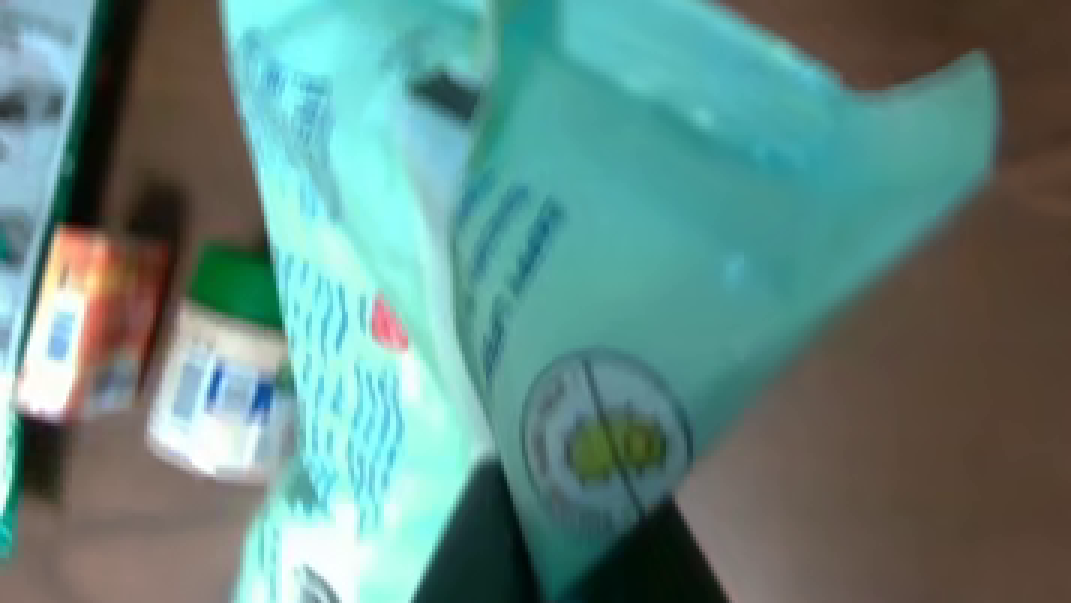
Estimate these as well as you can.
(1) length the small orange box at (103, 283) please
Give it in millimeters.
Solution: 76
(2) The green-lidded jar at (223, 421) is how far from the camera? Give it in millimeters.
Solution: 369
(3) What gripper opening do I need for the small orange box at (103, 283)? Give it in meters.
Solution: 0.050
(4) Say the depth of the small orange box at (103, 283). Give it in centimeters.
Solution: 40.4
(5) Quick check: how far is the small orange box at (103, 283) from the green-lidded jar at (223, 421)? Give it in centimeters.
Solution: 8.6
